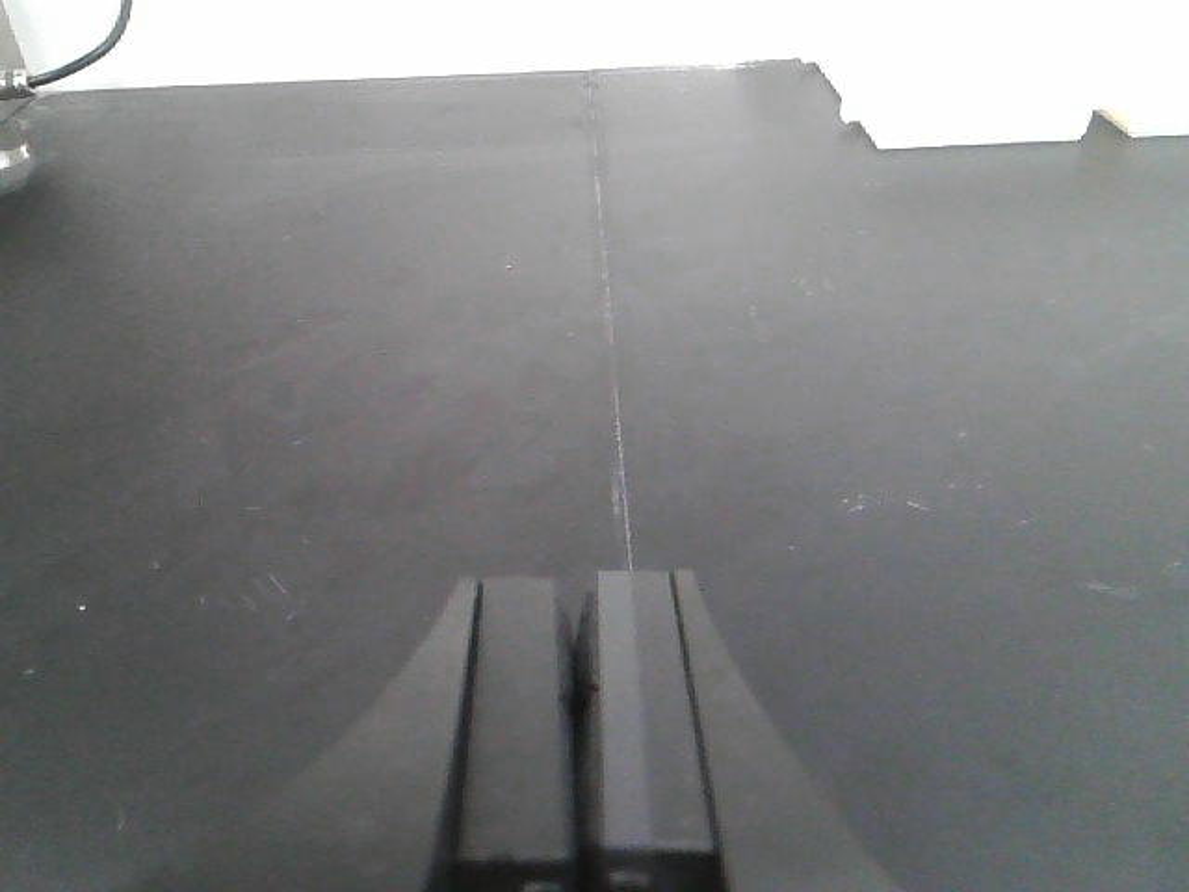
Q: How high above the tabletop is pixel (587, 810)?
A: About 15.1 cm
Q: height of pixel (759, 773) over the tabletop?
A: About 15.3 cm
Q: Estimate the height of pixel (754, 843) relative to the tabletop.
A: About 15.7 cm
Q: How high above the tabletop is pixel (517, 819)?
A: About 15.3 cm
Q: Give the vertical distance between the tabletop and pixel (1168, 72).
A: About 4.5 cm
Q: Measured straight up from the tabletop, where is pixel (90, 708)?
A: About 0.0 cm
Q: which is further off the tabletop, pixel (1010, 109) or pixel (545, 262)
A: Pixel (1010, 109)
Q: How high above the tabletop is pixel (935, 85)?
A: About 4.2 cm
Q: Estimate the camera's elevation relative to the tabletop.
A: About 22.6 cm
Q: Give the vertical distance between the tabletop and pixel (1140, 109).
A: About 1.9 cm
